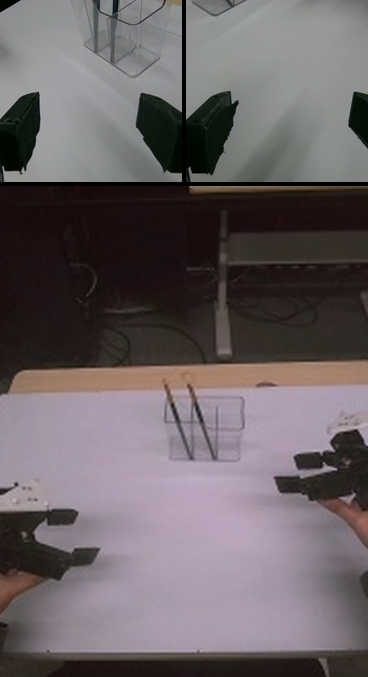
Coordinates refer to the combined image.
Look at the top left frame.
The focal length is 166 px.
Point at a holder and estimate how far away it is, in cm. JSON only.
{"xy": [124, 42], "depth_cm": 19.9}
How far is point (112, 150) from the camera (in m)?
0.186
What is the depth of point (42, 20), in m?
0.417
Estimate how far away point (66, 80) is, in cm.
27.0
